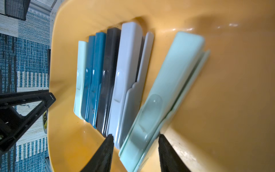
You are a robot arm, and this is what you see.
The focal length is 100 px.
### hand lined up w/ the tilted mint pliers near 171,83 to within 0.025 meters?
no

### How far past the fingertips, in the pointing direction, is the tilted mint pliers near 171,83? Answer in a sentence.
The remaining forward travel before the fingers are even with the tilted mint pliers near 171,83 is 0.008 meters.

